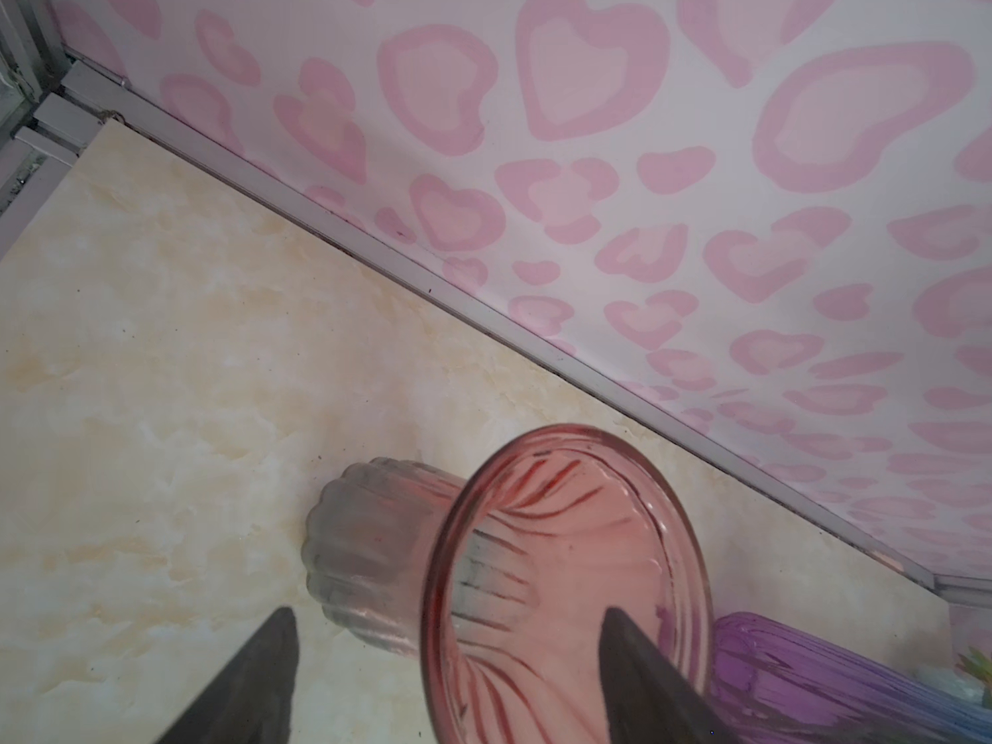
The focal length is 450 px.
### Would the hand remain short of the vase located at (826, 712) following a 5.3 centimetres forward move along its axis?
yes

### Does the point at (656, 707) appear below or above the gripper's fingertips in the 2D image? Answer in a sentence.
In the 2D image, the point at (656, 707) is below the gripper's fingertips.

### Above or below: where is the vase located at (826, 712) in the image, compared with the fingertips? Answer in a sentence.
In the image, the vase located at (826, 712) is below the fingertips.

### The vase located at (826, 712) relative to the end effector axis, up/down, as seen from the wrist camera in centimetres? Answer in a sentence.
It's 27.0 centimetres down.

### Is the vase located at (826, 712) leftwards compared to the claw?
no

